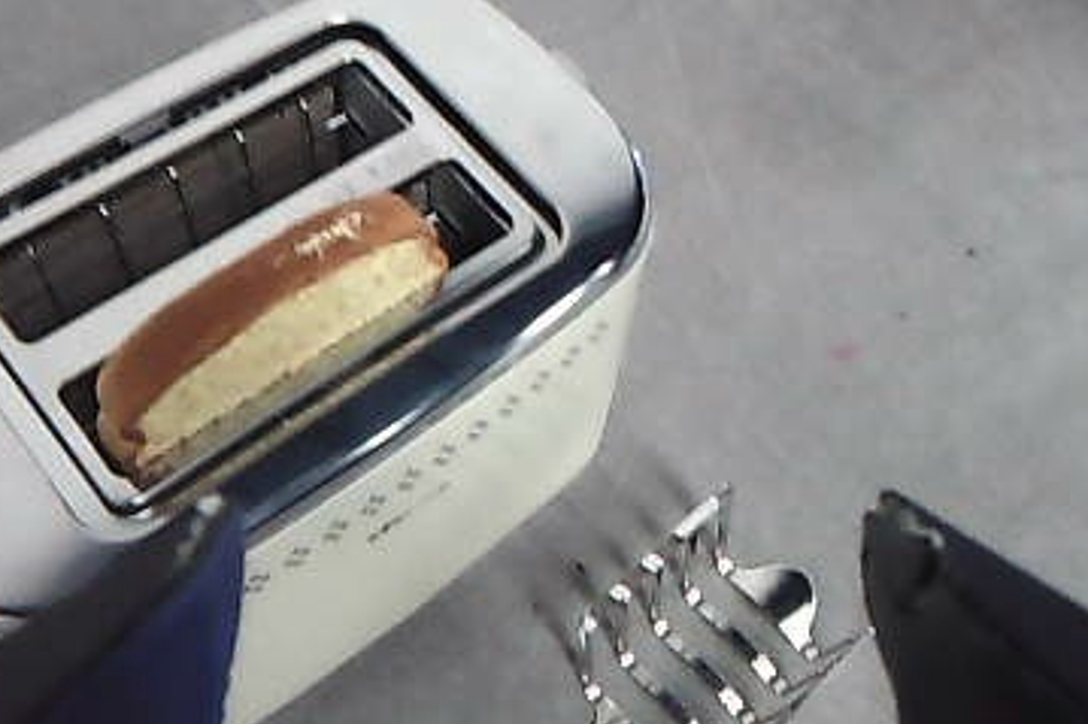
<question>After the wrist spins the camera 180 degrees about its viewing axis, where does the bread at pixel (x=204, y=371) appear, right or left?</question>
<answer>Right</answer>
<question>Which way, left or right, should the robot turn its wrist to bring the bread at pixel (x=204, y=371) to the middle of the picture?</question>
<answer>Left</answer>
<question>Nudging the brown crust at pixel (x=325, y=240) so it sits nearer the image's vertical centre line means moving it which way, left or right?</question>
<answer>Right</answer>
